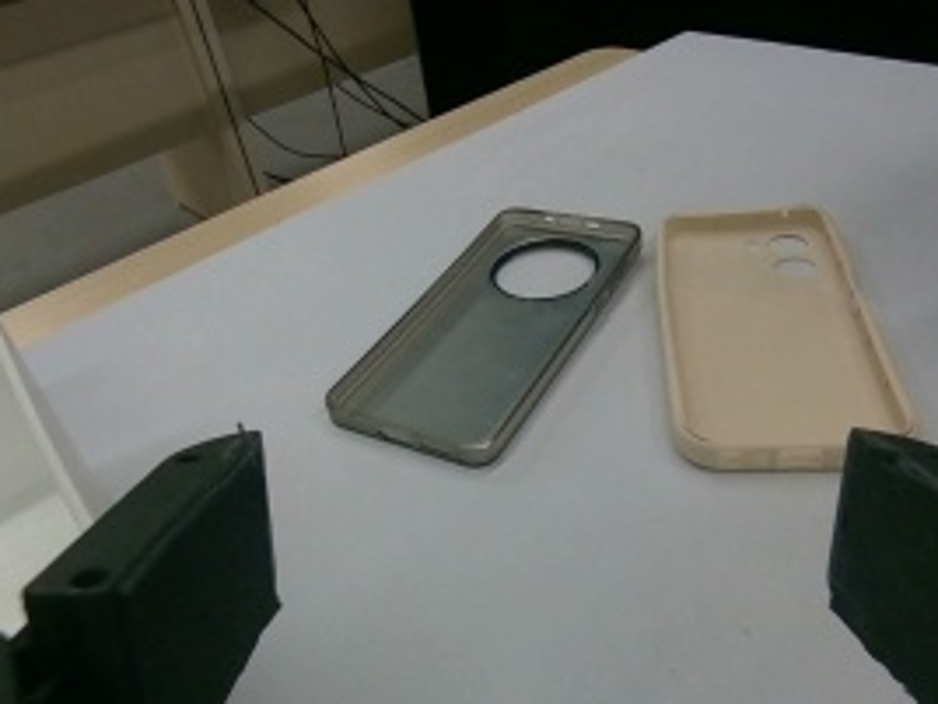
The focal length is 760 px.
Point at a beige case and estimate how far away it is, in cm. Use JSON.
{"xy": [778, 373], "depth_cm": 29.9}
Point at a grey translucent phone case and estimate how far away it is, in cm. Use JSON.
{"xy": [446, 387], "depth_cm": 31.8}
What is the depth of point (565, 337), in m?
0.324
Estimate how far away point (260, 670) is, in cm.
22.9
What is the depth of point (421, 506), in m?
0.272
